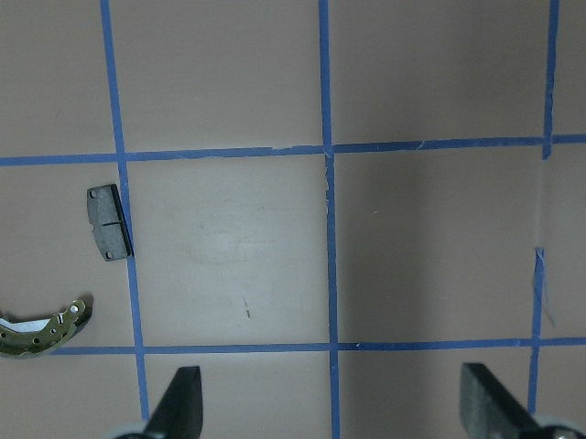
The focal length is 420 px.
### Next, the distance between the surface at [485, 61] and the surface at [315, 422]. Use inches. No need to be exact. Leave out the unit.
19

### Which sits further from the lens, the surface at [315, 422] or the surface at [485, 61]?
surface at [315, 422]

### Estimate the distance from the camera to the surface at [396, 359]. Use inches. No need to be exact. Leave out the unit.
20

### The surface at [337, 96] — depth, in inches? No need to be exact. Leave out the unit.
19

